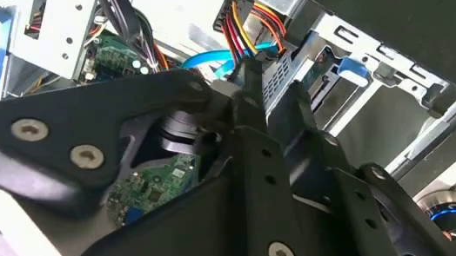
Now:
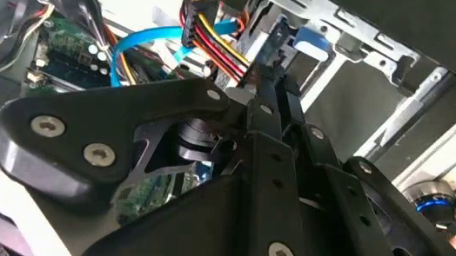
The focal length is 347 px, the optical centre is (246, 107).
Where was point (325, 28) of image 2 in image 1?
[365, 58]
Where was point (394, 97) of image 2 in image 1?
[424, 118]
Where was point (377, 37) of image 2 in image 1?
[412, 68]
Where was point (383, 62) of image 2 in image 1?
[415, 88]
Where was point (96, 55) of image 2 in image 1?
[138, 69]
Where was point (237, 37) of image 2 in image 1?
[277, 58]
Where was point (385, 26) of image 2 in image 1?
[421, 59]
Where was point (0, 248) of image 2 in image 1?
hidden
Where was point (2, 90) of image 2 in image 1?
hidden
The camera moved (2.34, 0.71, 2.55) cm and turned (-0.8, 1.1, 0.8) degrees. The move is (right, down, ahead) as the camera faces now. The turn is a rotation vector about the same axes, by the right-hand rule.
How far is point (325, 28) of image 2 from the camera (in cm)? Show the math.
Match in image 1: (365, 58)
Lens distortion: small
Without the rotation = (365, 58) rotated by (0.8, -1.1, -0.8) degrees = (357, 52)
Disparity in x = 357 - 325 = 32 px
Pixels from centre = 357 - 246 = 111 px
Depth = (focal length * move right - pixels from centre * move ahead) / disparity = (347 * 2.34 - 111 * 2.55) / 32 = (811.98 - 283.05) / 32 = 528.93 / 32 = 16.5 cm
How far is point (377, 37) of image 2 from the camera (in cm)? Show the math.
Match in image 1: (412, 68)
Lens distortion: small
Without the rotation = (412, 68) rotated by (0.8, -1.1, -0.8) degrees = (404, 61)
Disparity in x = 404 - 377 = 27 px
Pixels from centre = 404 - 246 = 158 px
Depth = (focal length * move right - pixels from centre * move ahead) / disparity = (347 * 2.34 - 158 * 2.55) / 27 = (811.98 - 402.9) / 27 = 409.08 / 27 = 15.2 cm
